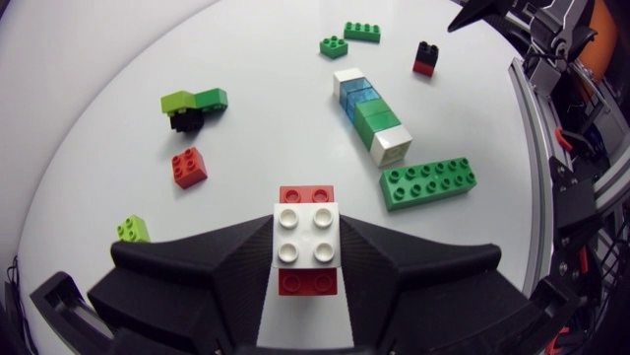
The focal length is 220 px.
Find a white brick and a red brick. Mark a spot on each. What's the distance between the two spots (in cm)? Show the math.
White brick: pixel (307, 242), depth: about 9.6 cm
Red brick: pixel (306, 193), depth: about 12.5 cm
Difference across the image: about 1.8 cm
Depth difference = 12.5 - 9.6 = 2.9 cm
Total distance = sqrt(difference across the image^2 + depth difference^2) = sqrt(1.8^2 + 2.9^2) = 3.4 cm
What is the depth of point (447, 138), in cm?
21.8
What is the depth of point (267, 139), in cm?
23.6
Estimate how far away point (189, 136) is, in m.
0.25
